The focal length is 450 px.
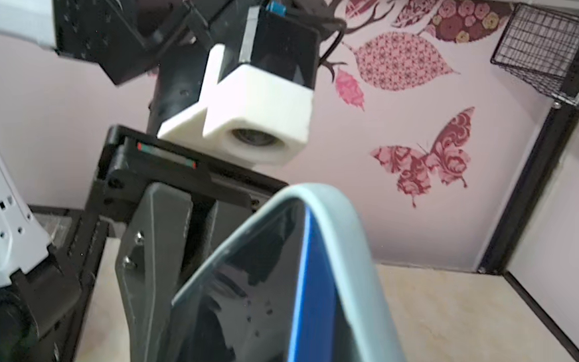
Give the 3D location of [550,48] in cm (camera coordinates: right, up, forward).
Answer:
(38.7, 19.6, 77.4)

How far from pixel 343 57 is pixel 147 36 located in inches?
19.99

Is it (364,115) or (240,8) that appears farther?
(364,115)

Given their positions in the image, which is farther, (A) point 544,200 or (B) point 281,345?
(A) point 544,200

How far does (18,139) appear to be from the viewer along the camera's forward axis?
68.1cm

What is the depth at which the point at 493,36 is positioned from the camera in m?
0.77

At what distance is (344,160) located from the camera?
82.0 centimetres

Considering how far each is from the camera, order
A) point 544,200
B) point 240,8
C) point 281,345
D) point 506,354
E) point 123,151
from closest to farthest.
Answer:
point 281,345 → point 123,151 → point 240,8 → point 506,354 → point 544,200

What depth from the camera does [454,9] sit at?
0.73 metres

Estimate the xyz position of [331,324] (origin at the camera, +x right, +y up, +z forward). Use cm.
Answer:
(0.6, -2.4, 8.6)

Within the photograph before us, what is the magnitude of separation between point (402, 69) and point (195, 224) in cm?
62.0

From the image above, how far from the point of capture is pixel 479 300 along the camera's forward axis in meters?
0.83

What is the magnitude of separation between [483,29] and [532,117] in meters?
0.18

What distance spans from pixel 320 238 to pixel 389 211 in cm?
81.2

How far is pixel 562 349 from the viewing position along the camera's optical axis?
2.572 feet

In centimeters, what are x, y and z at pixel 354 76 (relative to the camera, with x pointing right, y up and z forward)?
(9.6, 16.1, 74.9)

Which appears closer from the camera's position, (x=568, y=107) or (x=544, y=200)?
(x=568, y=107)

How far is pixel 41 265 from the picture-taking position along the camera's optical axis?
0.42 m

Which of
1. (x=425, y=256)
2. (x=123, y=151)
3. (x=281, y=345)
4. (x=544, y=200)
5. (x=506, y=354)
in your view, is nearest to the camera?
(x=281, y=345)

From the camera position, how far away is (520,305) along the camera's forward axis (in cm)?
85.2

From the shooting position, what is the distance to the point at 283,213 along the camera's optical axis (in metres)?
0.11

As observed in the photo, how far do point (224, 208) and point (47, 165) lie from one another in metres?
0.64
